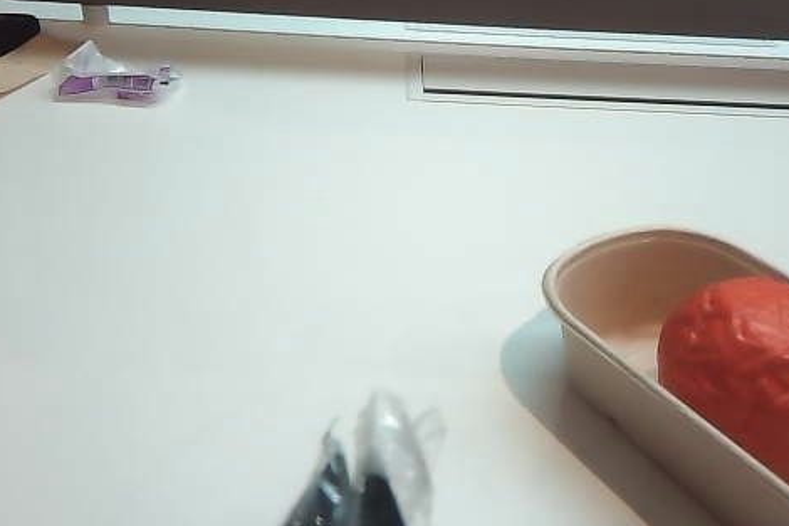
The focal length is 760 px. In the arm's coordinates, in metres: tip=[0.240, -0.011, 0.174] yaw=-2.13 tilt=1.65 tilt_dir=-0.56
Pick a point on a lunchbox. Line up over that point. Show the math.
Lunchbox: at (615, 276)
Where the gripper would land: below the image
Offset right in the image ≈ 0.102 m
Offset up in the image ≈ 0.241 m
Image right, in the arm's axes = (cos(yaw), sin(yaw)) = (cos(-2.13), sin(-2.13)) = (-0.531, -0.848)
Image up, in the arm's axes = (-sin(yaw), cos(yaw)) = (0.848, -0.531)
Move = offset right * image right + offset up * image up = 0.102 * (-0.531, -0.848) + 0.241 * (0.848, -0.531) = (0.150, -0.214) m
Target = tip + move = (0.240, -0.011) + (0.150, -0.214) = (0.390, -0.225) m
Distance to move = sqrt(0.150^2 + (-0.214)^2) = 0.261 m
Lined up to begin with (within 0.02 m)? 0.261 >= 0.02, so no
